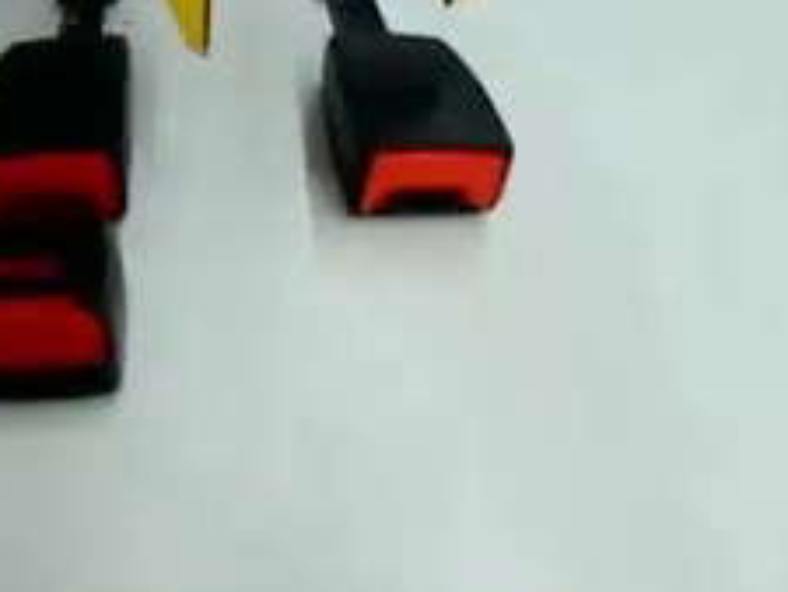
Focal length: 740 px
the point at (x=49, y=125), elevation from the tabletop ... 3.3 centimeters
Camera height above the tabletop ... 16.9 centimeters
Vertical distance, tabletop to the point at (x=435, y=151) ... 2.9 centimeters
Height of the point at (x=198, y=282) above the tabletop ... 0.0 centimeters
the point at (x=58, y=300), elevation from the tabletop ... 3.0 centimeters
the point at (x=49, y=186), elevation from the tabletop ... 2.3 centimeters
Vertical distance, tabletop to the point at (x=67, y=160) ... 3.0 centimeters
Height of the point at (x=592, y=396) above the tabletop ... 0.0 centimeters
